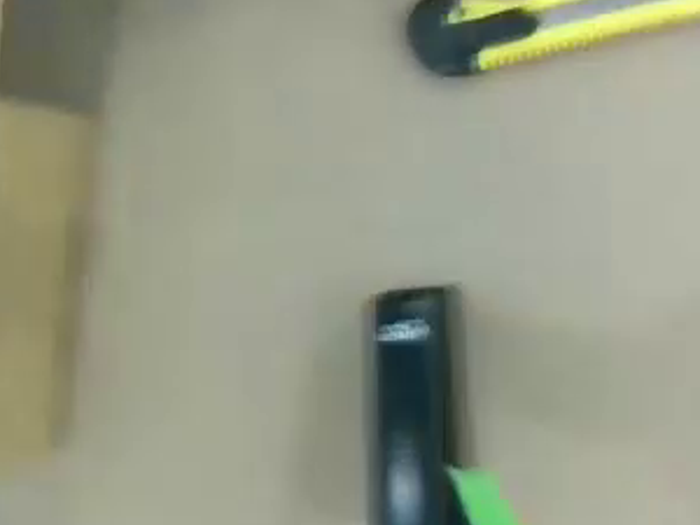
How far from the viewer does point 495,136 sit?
0.35 m

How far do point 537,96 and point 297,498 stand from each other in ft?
0.69

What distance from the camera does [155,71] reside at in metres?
0.40

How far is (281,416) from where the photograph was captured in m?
0.39

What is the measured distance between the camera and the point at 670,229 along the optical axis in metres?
0.34

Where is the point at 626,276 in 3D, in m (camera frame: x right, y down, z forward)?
(0.117, 0.006, 0.344)

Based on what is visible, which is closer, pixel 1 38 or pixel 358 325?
pixel 358 325

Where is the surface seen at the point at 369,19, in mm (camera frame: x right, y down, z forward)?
(11, -107, 367)

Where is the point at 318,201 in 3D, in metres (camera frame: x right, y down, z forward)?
(-0.014, -0.027, 0.378)

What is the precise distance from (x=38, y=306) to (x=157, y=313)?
6.0 cm

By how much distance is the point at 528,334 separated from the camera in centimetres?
35.7

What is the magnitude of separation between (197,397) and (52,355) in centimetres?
8.2

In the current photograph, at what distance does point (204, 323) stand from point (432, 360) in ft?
0.40

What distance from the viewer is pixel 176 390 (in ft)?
1.32

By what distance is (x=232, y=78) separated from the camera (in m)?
0.39

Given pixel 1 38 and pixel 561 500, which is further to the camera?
pixel 1 38

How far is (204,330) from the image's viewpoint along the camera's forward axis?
396 millimetres

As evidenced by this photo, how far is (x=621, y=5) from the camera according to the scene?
0.33 meters

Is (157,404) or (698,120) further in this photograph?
(157,404)

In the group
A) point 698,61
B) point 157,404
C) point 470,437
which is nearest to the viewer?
point 698,61

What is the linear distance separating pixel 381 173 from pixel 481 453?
0.426ft

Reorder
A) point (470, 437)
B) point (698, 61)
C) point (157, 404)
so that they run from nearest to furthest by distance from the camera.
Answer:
point (698, 61), point (470, 437), point (157, 404)

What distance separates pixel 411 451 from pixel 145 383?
0.15 m
